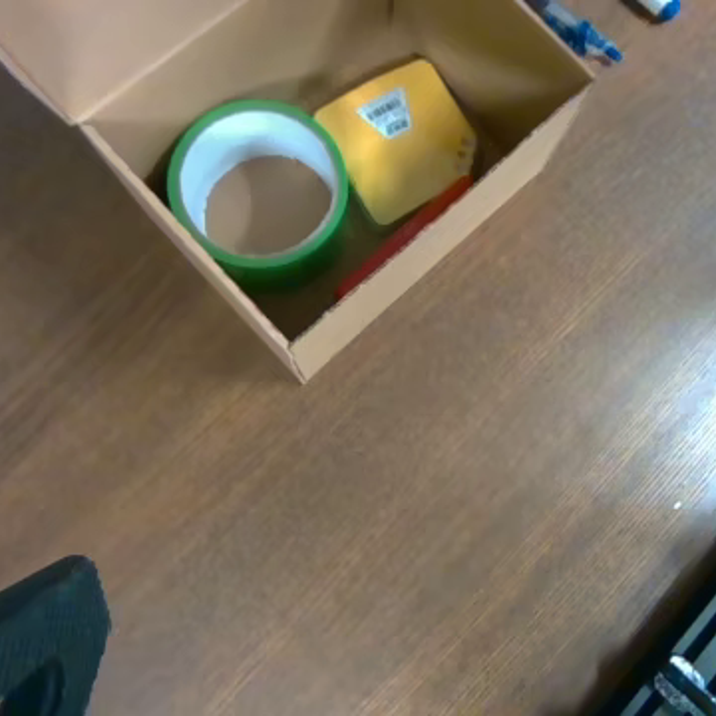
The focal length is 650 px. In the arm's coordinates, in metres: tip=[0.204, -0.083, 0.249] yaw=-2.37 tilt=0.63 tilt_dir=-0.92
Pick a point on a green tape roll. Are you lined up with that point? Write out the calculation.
Green tape roll: at (251, 130)
Going straight down, the gripper lands at: (379, 501)
Gap right in the picture ~ -0.073 m
Gap up in the picture ~ 0.196 m
Picture right, in the arm's axes = (cos(yaw), sin(yaw)) = (cos(-2.37), sin(-2.37)) = (-0.717, -0.697)
Picture up, in the arm's axes = (-sin(yaw), cos(yaw)) = (0.697, -0.717)
Move = gap right * picture right + gap up * picture up = -0.073 * (-0.717, -0.697) + 0.196 * (0.697, -0.717) = (0.189, -0.090) m
Target = tip + move = (0.204, -0.083) + (0.189, -0.090) = (0.393, -0.173) m
Length of the move = sqrt(0.189**2 + (-0.090)**2) = 0.209 m
Lined up (within 0.02 m)? 0.209 >= 0.02, so no
